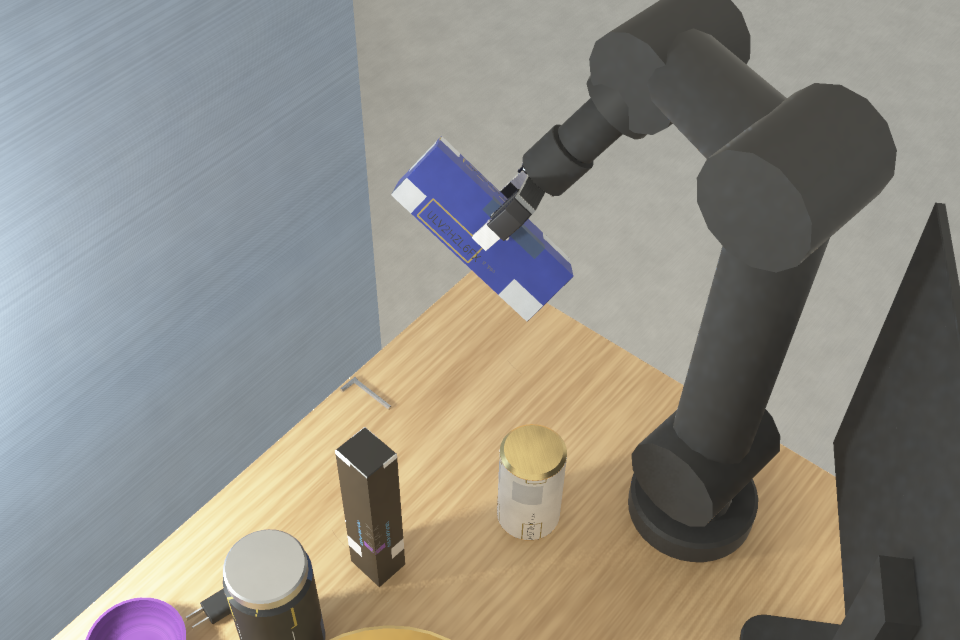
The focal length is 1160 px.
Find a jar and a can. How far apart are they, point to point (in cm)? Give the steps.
Jar: pixel (272, 588), depth ≈ 99.4 cm
Can: pixel (531, 481), depth ≈ 111.2 cm
Offset in the image plane ≈ 24.0 cm
Depth offset = 111.2 - 99.4 = 11.8 cm
Total distance = sqrt(offset in the image plane^2 + depth offset^2) = sqrt(24.0^2 + 11.8^2) = 26.7 cm
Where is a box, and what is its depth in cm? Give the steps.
Location: (464, 211)
Edge pixels: (415, 164), (552, 295)
Size in pixels = sqrt((552 - 415)^2 + (295 - 164)^2) = 190 px
Real size ≈ 19.3 cm
Distance = focal length * real size / size in pixels = 1160 * 19.3 / 190 = 117.8 cm
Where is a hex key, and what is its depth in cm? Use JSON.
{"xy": [366, 390], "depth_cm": 132.0}
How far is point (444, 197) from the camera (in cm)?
116.1
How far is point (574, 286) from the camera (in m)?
2.327
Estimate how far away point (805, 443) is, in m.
2.084
